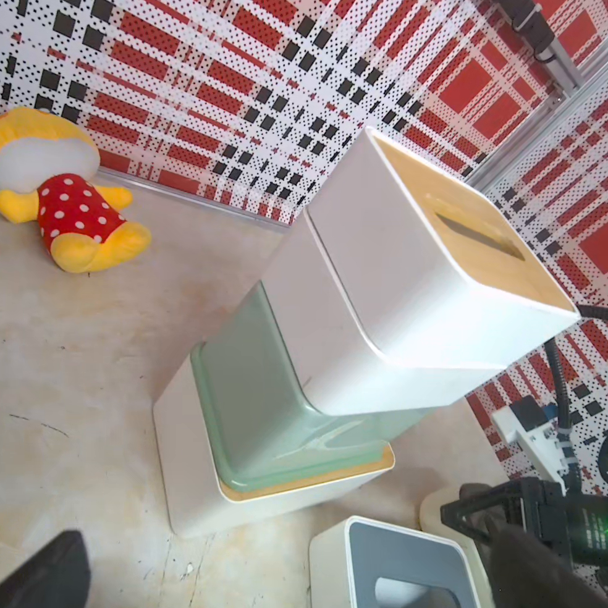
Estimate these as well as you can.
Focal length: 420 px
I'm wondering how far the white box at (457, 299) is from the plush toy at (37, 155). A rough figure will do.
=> About 43 cm
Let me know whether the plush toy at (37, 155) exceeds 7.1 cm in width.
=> Yes
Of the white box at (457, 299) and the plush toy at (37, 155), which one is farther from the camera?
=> The plush toy
